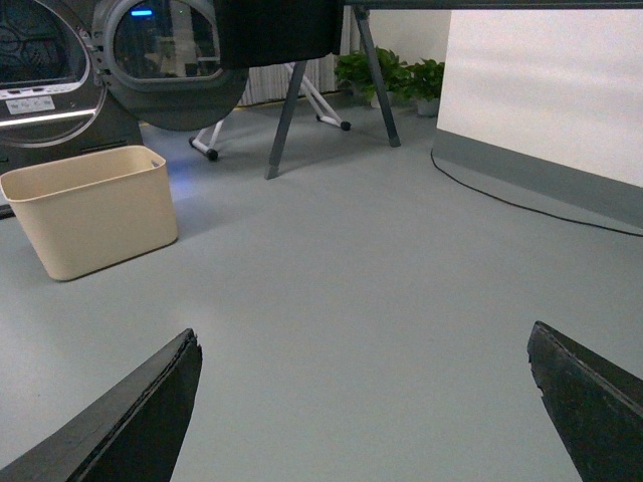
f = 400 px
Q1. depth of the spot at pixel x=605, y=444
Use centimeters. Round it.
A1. It's 8 centimeters away.

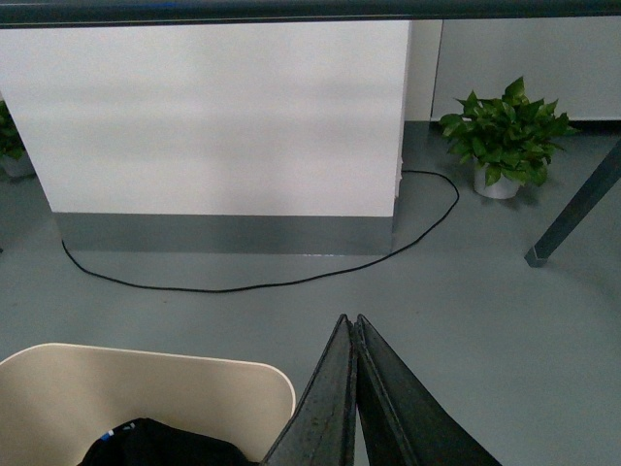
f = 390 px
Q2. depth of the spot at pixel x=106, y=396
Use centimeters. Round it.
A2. It's 51 centimeters away.

